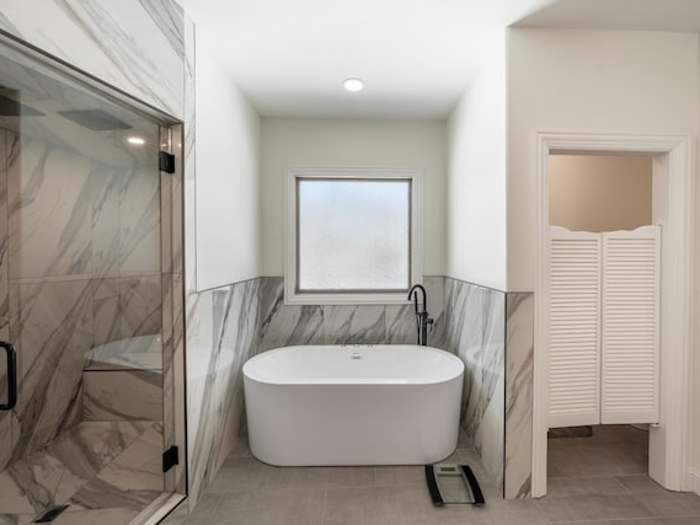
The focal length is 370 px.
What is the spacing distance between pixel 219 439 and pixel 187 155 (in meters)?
1.80

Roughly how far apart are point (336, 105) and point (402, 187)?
967mm

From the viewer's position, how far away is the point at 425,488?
2.17 metres

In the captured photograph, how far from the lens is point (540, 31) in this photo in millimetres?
2082

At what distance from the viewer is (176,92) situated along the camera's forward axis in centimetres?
192

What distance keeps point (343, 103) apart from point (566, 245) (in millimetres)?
2002

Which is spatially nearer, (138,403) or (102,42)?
(102,42)

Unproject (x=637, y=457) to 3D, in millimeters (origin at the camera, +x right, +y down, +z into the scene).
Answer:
(1945, 1322, 2511)

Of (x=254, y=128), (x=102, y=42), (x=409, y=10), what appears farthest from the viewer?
(x=254, y=128)

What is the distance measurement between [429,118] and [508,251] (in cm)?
181

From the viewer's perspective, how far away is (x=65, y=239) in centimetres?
179

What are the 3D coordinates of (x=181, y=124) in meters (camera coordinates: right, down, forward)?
(-0.91, -0.74, 1.98)

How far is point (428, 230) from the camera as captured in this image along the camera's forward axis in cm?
347

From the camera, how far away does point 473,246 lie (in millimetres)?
2683

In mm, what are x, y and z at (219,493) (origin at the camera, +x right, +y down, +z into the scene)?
(-757, 1340, 2139)

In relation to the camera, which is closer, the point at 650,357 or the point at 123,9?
the point at 123,9

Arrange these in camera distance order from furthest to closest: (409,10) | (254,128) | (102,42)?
(254,128)
(409,10)
(102,42)

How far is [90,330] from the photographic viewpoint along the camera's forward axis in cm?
191

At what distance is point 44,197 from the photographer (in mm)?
1757

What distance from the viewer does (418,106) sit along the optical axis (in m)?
3.11

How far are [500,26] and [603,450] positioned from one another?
9.39 ft

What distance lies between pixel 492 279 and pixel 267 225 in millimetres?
2045

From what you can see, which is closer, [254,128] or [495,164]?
[495,164]
